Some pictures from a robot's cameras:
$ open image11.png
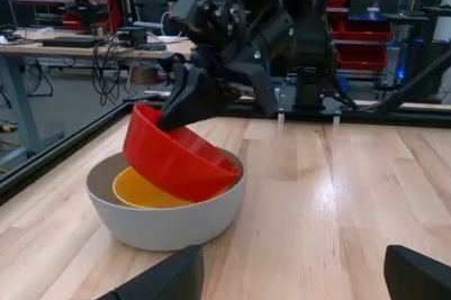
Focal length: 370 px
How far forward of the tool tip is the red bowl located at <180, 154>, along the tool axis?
218 millimeters
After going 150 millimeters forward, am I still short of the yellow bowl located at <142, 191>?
Yes
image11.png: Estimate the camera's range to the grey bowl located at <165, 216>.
314 millimeters
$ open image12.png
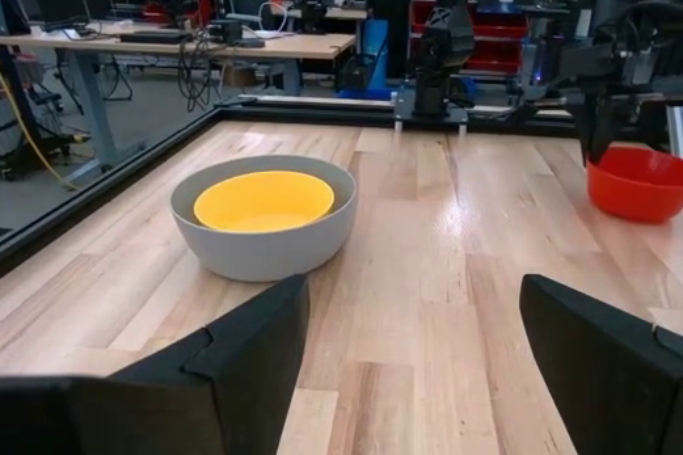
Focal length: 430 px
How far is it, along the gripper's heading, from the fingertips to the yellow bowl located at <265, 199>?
306 millimeters
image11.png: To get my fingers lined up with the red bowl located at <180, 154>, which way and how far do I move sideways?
85 millimeters left
